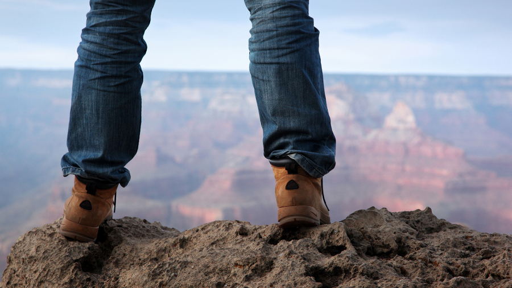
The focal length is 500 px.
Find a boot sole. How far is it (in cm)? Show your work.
Pixel: (79, 230)
Endpoints: (58, 229), (97, 231)
Span in pixels = sqrt((97 - 58)**2 + (231 - 229)**2) = 39 px
True span ~ 8.2 cm
Depth = focal length * true span / span in pixels = 500 * 8.2 / 39 = 105.1 cm
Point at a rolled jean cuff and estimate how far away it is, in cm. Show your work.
Pixel: (111, 179)
Endpoints: (62, 171), (129, 179)
Span in pixels = sqrt((129 - 62)**2 + (179 - 171)**2) = 67 px
True span ~ 13.8 cm
Depth = focal length * true span / span in pixels = 500 * 13.8 / 67 = 103.0 cm
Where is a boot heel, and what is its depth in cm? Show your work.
Pixel: (298, 216)
Endpoints: (277, 216), (320, 216)
Span in pixels = 320 - 277 = 43 px
True span ~ 7.9 cm
Depth = focal length * true span / span in pixels = 500 * 7.9 / 43 = 91.9 cm
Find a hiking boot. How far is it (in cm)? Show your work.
Pixel: (298, 196)
Endpoints: (279, 159), (313, 225)
Span in pixels = sqrt((313 - 279)**2 + (225 - 159)**2) = 74 px
True span ~ 14.1 cm
Depth = focal length * true span / span in pixels = 500 * 14.1 / 74 = 95.3 cm
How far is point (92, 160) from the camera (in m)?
0.97
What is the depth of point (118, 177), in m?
1.01
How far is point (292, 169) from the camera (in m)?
0.94
